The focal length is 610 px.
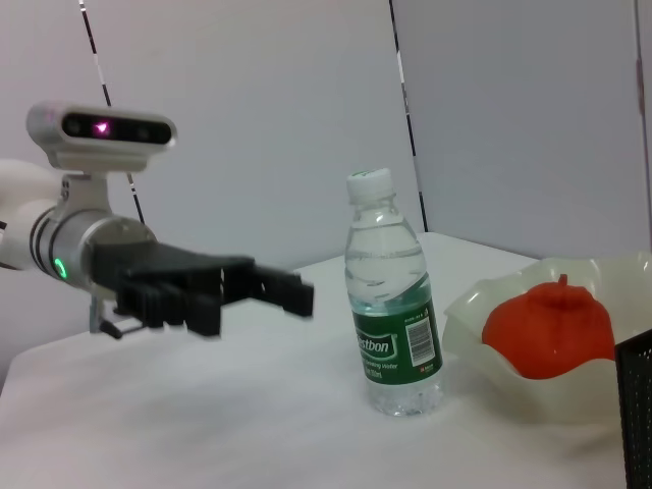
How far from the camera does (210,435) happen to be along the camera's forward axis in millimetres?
488

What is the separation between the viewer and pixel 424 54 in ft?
2.73

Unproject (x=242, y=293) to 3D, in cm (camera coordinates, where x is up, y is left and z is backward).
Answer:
(-2.9, 5.4, -36.7)

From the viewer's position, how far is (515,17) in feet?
2.18

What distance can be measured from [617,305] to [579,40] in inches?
10.18

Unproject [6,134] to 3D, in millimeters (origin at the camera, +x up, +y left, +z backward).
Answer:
(129, 380, -726)

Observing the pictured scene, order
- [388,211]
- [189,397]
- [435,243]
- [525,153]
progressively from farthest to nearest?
[435,243] > [525,153] > [189,397] > [388,211]

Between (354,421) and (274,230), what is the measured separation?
451mm

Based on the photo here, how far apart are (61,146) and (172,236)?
471mm

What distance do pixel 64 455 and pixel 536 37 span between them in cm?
59.3

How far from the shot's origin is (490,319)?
0.47 metres

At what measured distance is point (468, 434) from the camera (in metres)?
0.42

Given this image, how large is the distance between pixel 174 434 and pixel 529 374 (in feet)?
0.92

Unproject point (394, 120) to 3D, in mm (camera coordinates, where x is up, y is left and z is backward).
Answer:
(184, -91, -909)

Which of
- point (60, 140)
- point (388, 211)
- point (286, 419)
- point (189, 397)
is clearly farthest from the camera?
point (189, 397)

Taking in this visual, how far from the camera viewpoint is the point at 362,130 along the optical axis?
893 mm

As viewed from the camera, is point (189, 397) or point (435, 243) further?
point (435, 243)

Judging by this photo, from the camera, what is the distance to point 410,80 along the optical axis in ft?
2.90

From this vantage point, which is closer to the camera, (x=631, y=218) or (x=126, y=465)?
(x=126, y=465)

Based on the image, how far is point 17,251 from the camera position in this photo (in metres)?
0.42

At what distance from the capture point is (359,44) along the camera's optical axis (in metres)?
0.86

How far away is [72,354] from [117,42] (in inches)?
14.78

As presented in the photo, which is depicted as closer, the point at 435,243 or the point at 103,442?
the point at 103,442
